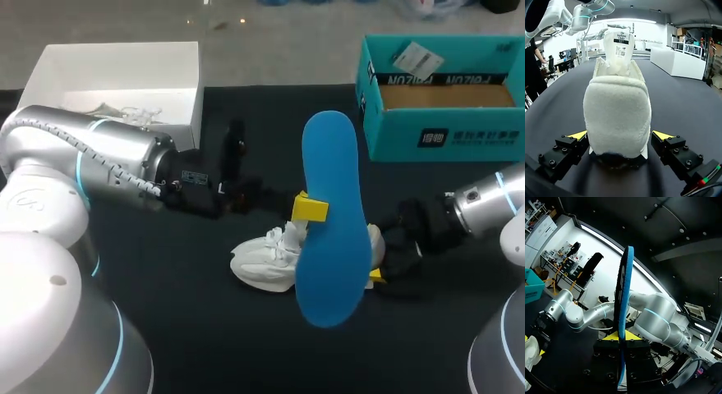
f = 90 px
### Find the distance between the shoe at pixel 616,111 and the camera.
2.7 inches

### What distance is point 630,128 from the camera at?
2.9 inches

### Looking at this photo, what's the depth of point 678,81?
14.0 inches

